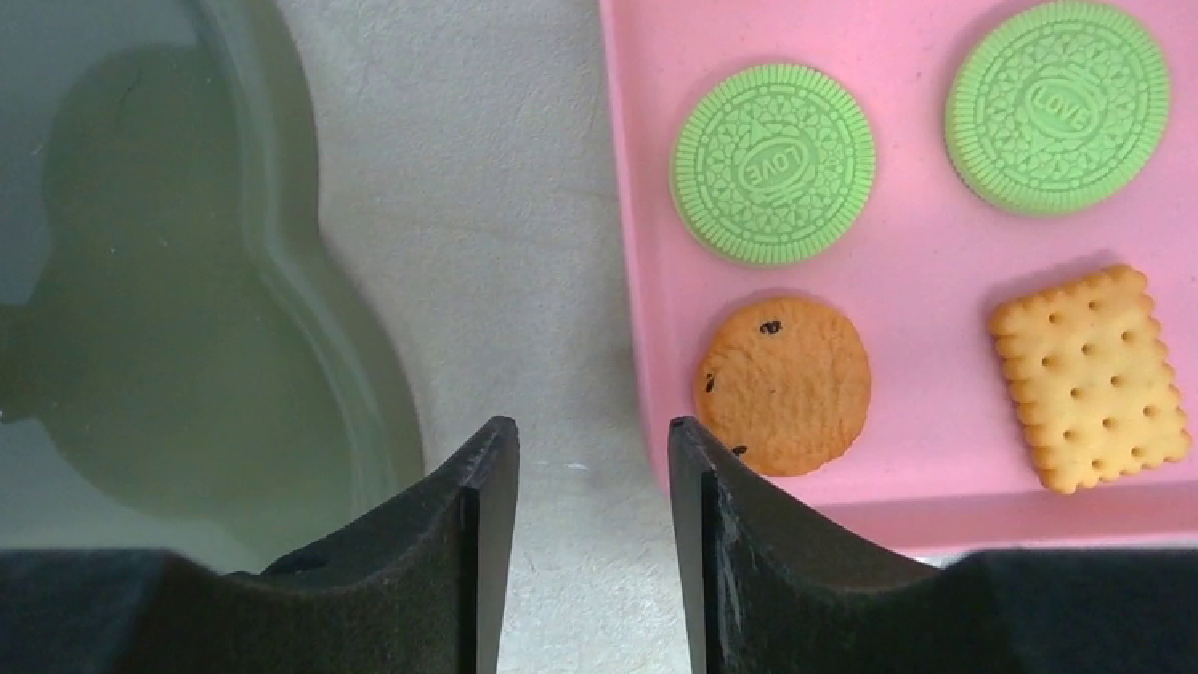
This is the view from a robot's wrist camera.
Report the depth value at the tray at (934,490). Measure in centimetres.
17.1

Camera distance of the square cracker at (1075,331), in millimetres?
153

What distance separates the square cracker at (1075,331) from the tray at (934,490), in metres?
0.048

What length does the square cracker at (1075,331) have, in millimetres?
46

